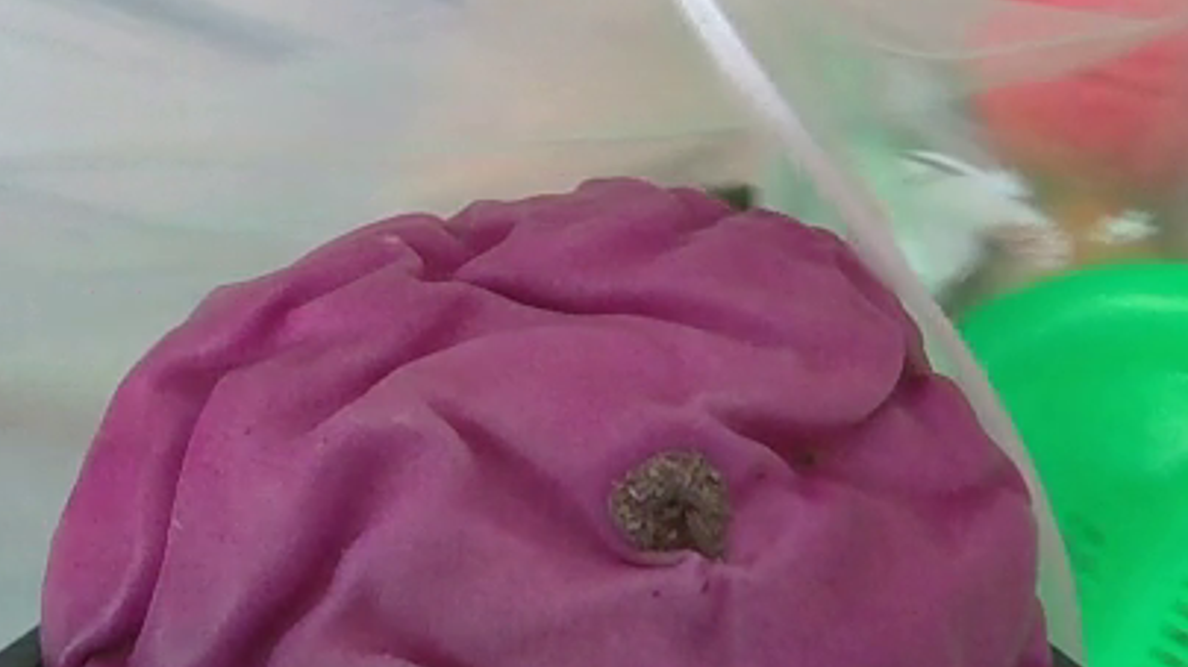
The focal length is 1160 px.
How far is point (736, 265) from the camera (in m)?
0.085
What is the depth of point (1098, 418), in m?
0.249
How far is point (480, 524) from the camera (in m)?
0.070
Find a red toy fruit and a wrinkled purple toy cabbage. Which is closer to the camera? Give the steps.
Red toy fruit: pixel (1136, 30), depth ≈ 30.3 cm
Wrinkled purple toy cabbage: pixel (560, 562), depth ≈ 7.0 cm
Compare the depths: 7.0 < 30.3
Closer to the camera: wrinkled purple toy cabbage
